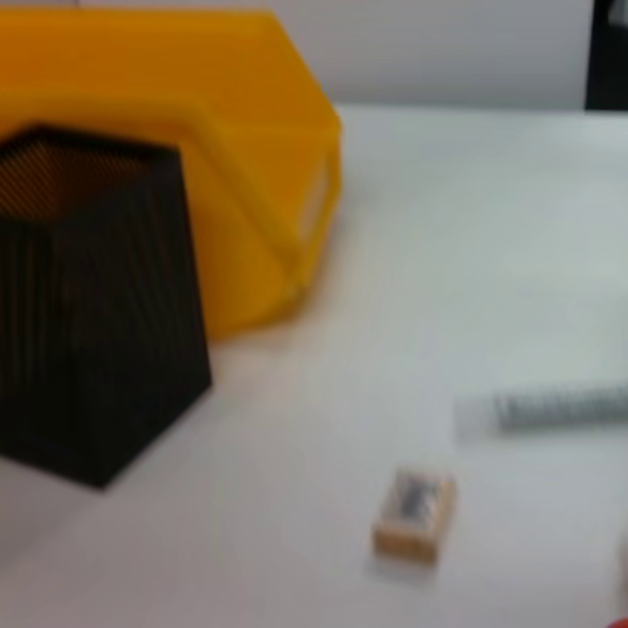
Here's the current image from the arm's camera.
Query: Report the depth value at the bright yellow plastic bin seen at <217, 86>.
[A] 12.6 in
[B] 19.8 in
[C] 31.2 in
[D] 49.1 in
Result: [B] 19.8 in
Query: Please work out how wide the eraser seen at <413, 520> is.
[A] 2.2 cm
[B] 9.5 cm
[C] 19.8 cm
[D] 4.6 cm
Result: [A] 2.2 cm
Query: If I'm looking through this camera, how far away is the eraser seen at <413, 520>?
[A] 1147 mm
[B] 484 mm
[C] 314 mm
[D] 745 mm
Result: [C] 314 mm
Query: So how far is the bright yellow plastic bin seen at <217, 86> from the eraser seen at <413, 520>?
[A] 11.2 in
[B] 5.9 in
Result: [A] 11.2 in
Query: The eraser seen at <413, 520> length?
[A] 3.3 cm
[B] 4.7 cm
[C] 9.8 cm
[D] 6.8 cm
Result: [A] 3.3 cm
